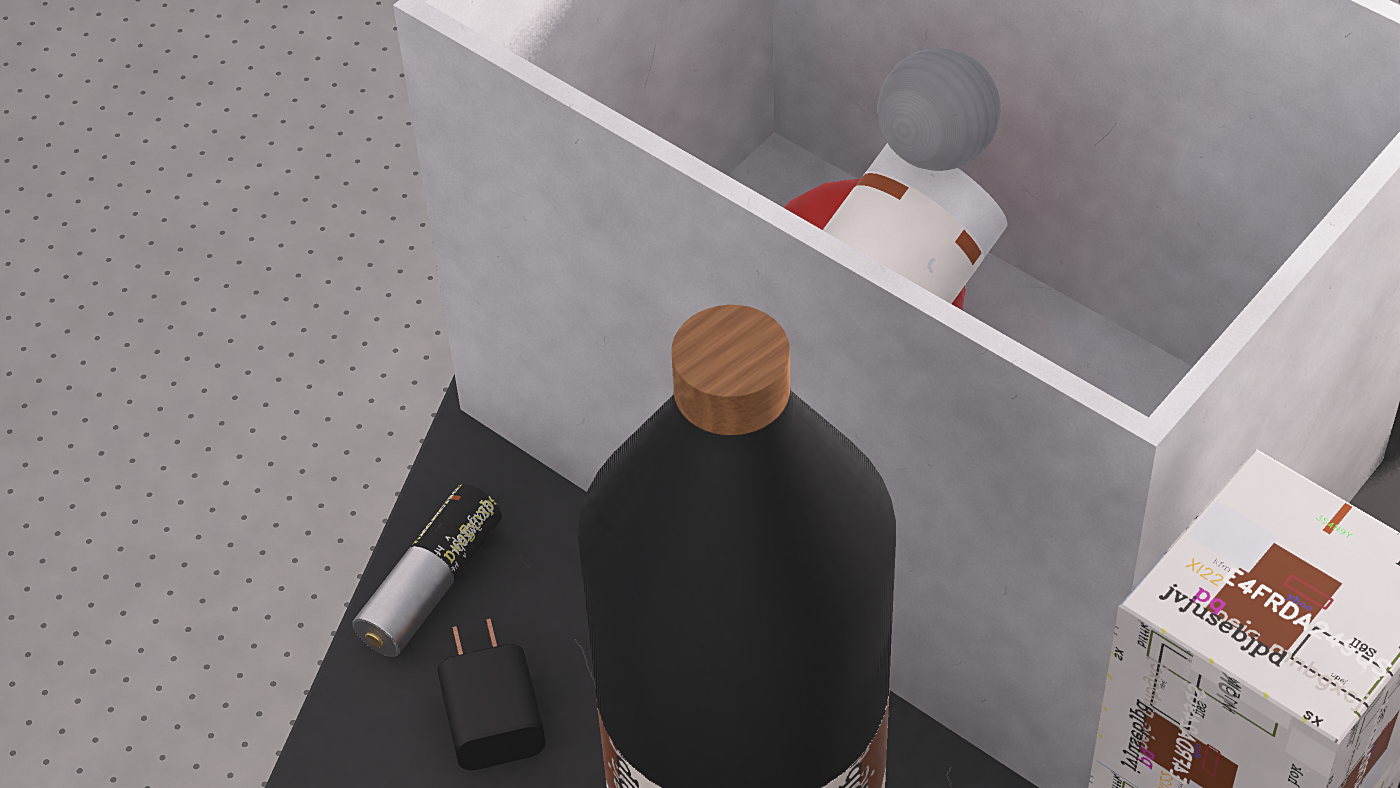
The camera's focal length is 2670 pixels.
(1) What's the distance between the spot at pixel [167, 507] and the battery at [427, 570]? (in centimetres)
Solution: 112.0 cm
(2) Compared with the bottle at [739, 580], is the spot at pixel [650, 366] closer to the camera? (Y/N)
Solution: N
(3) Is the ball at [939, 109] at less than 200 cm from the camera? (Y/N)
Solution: Y
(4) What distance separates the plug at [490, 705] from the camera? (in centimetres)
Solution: 95.1 cm
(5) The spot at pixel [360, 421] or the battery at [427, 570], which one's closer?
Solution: the battery at [427, 570]
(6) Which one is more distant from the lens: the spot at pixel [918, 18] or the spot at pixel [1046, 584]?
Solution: the spot at pixel [918, 18]
